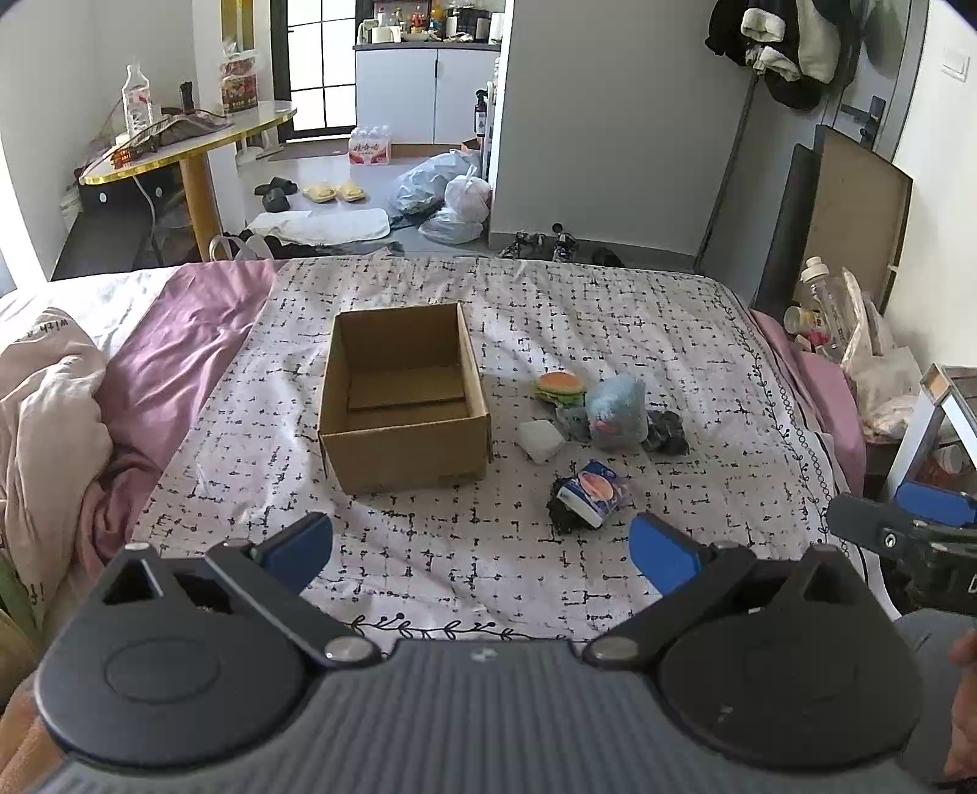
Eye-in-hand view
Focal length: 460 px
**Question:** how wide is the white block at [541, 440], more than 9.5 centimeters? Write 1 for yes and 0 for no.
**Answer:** 0

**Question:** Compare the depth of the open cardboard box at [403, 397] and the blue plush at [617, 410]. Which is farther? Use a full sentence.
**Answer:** Of the two, the open cardboard box at [403, 397] and the blue plush at [617, 410], the farther is the open cardboard box.

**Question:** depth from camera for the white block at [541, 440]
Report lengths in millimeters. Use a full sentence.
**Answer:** Along the camera's viewing axis, the white block at [541, 440] is 481 millimeters out.

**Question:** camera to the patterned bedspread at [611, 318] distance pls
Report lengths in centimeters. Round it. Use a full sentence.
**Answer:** The patterned bedspread at [611, 318] is at a depth of 70 centimeters.

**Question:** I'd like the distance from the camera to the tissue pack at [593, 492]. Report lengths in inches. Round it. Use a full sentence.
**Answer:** In camera coordinates, the tissue pack at [593, 492] has a depth of 17 inches.

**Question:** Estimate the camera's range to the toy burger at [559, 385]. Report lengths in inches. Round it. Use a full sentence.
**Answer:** The toy burger at [559, 385] sits 22 inches from the camera.

